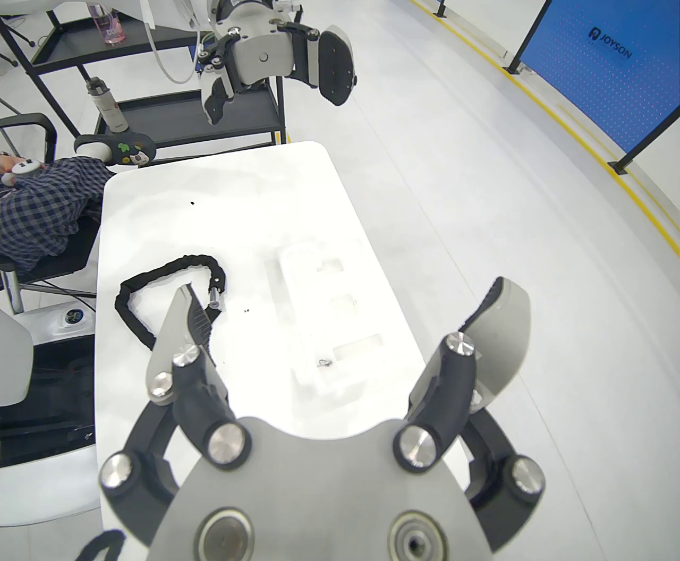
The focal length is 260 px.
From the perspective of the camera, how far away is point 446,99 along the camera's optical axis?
2028 mm

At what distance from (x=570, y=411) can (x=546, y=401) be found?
124mm

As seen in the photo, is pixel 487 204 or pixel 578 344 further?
pixel 487 204

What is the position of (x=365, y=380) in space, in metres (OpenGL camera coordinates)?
(0.061, -0.197, -0.447)

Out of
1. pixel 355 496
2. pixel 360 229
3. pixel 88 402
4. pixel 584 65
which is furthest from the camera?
pixel 584 65

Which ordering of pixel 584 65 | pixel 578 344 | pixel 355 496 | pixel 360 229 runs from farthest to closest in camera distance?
pixel 584 65 > pixel 578 344 > pixel 360 229 > pixel 355 496

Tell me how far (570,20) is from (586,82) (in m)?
0.533

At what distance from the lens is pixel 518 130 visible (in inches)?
75.43

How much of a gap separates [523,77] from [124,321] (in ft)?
11.733

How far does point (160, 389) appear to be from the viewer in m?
0.080

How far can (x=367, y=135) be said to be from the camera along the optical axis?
1.728 metres

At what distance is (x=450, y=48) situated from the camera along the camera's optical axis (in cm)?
253.1

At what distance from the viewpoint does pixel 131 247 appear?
552mm

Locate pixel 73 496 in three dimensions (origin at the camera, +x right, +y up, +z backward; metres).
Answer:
(-0.638, -0.563, -0.540)

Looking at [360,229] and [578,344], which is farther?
[578,344]

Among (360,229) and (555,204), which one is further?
(555,204)

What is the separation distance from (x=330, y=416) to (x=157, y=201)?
0.627 m

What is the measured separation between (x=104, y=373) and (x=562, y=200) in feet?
7.831

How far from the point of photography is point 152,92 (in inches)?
67.65

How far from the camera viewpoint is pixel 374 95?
195.7cm

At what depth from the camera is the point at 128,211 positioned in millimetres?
591

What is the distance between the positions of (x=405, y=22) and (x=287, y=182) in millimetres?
3512

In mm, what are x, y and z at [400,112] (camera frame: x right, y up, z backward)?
(530, 1208, -1886)
